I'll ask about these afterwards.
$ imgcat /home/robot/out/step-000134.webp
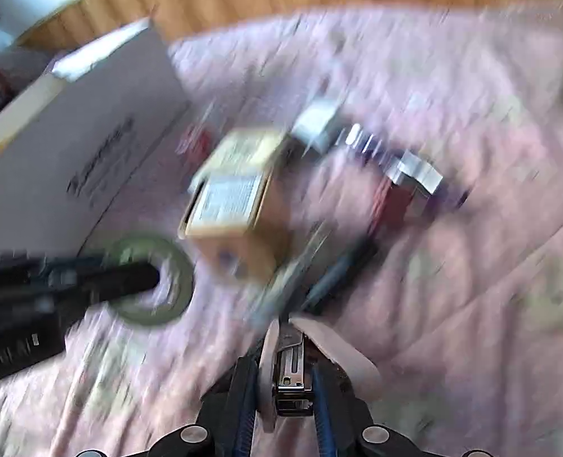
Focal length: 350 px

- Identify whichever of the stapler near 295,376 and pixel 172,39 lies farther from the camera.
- pixel 172,39
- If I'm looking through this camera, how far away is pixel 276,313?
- approx. 18.1 centimetres
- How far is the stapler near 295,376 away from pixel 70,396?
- approx. 17.5 centimetres
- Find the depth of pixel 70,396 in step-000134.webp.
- approx. 18.1 centimetres
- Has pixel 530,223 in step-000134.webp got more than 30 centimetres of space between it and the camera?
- no
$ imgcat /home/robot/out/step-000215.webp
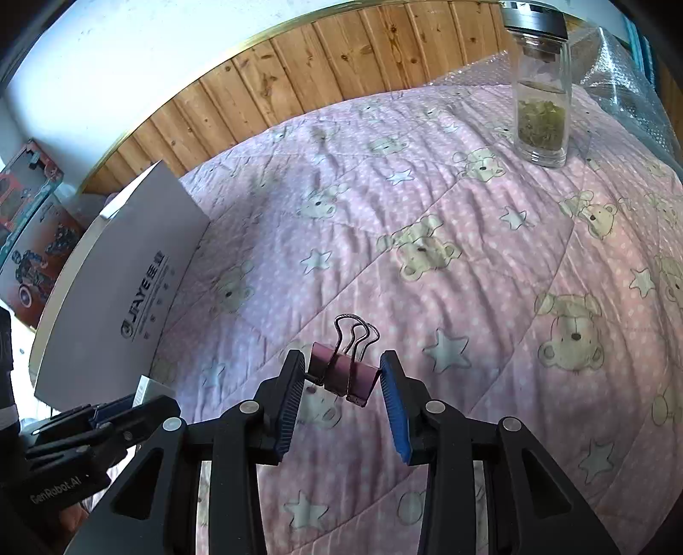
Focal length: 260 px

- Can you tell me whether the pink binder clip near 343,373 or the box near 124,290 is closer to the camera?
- the pink binder clip
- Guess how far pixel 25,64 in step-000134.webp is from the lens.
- approx. 72.0 centimetres
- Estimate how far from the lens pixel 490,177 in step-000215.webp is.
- approx. 20.7 centimetres
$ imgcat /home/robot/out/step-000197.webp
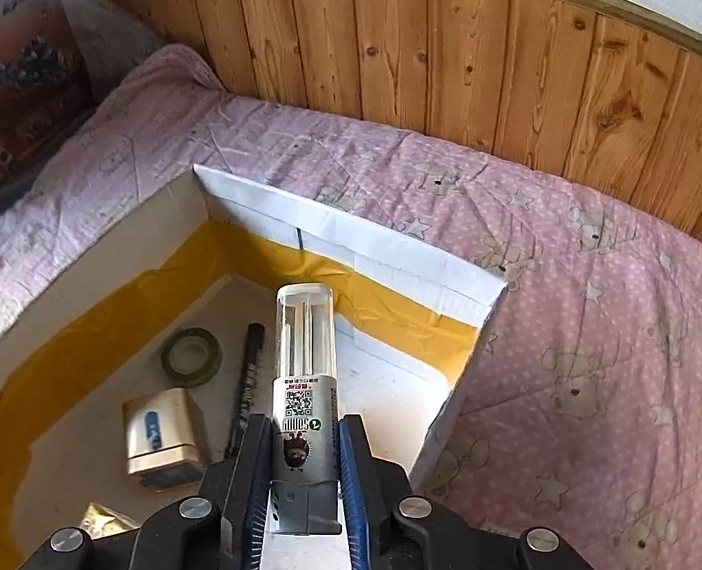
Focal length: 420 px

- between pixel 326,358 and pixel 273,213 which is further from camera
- pixel 273,213
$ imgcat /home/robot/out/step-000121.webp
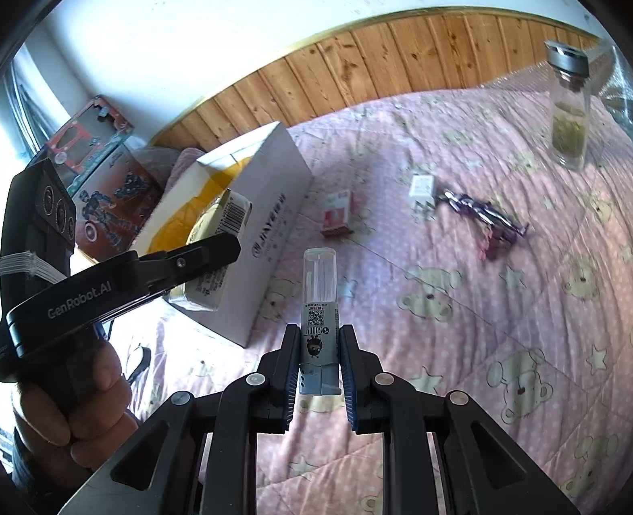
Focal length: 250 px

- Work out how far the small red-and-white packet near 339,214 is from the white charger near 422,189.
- approx. 10.9 centimetres
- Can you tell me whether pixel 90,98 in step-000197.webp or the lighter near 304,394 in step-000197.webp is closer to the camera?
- the lighter near 304,394 in step-000197.webp
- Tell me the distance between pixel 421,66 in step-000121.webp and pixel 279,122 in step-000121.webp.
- approx. 40.7 centimetres
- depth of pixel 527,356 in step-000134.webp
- approx. 13.3 centimetres
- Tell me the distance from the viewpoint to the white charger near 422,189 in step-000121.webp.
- approx. 26.8 centimetres
